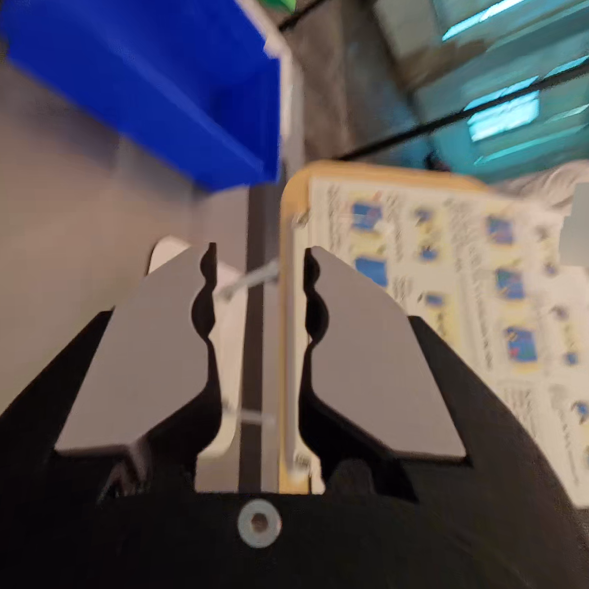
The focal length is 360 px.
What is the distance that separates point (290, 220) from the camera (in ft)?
1.087

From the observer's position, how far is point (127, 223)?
36.4 cm

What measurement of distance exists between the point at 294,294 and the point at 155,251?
0.185 m

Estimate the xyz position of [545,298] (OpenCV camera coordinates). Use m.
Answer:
(0.243, 0.001, 0.387)

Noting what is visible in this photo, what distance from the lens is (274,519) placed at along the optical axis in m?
0.054

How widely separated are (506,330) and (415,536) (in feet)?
1.170

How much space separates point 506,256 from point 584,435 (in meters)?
0.171

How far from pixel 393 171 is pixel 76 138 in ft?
1.049

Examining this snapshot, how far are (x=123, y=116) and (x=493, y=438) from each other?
39.8cm

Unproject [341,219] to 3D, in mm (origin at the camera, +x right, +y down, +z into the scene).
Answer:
(43, -75, 351)

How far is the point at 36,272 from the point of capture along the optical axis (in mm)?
283

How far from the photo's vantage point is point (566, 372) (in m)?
0.373

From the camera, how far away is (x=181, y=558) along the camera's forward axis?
4.8cm

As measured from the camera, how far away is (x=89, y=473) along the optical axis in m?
0.059

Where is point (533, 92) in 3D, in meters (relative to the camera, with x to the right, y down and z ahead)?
(0.977, -0.852, 1.559)

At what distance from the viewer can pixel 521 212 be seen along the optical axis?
406mm

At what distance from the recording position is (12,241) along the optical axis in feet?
0.881
